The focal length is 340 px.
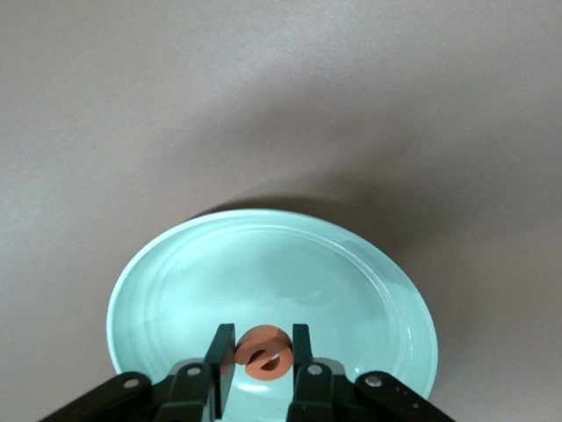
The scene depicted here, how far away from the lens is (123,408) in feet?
0.328

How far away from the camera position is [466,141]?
174 mm

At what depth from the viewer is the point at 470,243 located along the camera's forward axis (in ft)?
0.635

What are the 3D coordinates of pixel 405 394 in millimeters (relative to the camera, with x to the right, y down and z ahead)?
(37, 54, 102)

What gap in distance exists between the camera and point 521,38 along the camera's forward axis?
0.514 ft

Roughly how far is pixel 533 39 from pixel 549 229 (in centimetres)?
10.0

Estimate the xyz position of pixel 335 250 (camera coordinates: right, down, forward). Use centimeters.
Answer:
(2.9, 2.0, 18.9)

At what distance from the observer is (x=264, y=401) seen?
0.788 feet

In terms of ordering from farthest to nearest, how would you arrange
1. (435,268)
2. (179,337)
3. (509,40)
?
1. (179,337)
2. (435,268)
3. (509,40)

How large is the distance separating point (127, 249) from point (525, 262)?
239 millimetres

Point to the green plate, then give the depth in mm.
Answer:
(351,265), 192 mm

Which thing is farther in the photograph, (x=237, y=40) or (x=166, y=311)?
(x=166, y=311)

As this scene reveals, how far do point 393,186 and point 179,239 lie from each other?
12.2 centimetres

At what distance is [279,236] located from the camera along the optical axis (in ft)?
0.626

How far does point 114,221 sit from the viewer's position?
0.679ft

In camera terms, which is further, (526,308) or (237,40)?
(526,308)

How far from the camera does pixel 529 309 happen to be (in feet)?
0.674

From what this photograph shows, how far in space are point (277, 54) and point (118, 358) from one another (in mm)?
203
